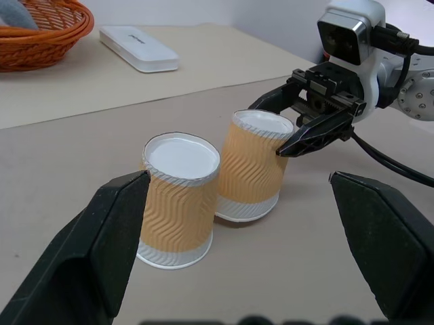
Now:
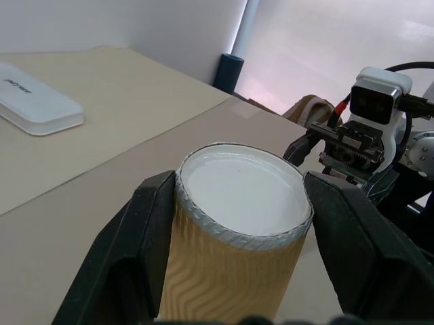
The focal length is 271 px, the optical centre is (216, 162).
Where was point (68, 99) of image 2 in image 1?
[169, 50]
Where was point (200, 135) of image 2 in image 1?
hidden
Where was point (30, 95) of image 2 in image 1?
[143, 45]
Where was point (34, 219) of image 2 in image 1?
[128, 113]
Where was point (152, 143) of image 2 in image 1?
[228, 88]
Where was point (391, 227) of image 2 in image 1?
on the gripper
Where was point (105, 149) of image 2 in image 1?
[188, 86]
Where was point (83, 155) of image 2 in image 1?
[171, 87]
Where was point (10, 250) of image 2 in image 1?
[110, 124]
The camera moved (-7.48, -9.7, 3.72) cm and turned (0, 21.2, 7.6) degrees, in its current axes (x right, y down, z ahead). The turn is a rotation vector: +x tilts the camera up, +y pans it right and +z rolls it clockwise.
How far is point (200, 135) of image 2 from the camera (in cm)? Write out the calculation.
Same point in image 1: hidden, so can't triangulate
Depth: about 50.9 cm
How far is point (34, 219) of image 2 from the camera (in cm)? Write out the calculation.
Same point in image 1: (128, 113)
Lens distortion: small
Without the rotation = (128, 113) rotated by (0, -21.2, -7.6) degrees = (-13, 124)
Parallax in y = 124 - 219 = -95 px
Pixels from centre = 124 - 162 = -38 px
Depth = (focal length * move down - pixels from centre * move ahead) / parallax = (271 * (-9.7) - (-38) * 3.72) / (-95) = (-2628.7 - (-141.36)) / (-95) = -2487.34 / (-95) = 26.2 cm
